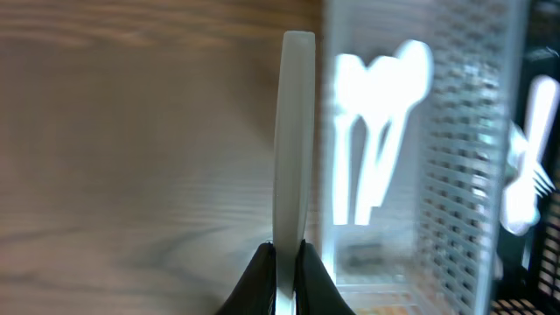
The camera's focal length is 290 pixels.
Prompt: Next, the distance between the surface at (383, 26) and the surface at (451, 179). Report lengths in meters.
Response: Looks like 0.157m.

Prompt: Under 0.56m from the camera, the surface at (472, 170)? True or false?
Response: true

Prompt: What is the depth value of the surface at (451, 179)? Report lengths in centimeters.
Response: 25.2cm.

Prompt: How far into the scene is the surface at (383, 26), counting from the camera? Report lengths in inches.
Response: Somewhere near 10.8in.

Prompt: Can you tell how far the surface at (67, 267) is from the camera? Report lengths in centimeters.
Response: It's about 29.4cm away.

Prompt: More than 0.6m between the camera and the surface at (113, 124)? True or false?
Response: false

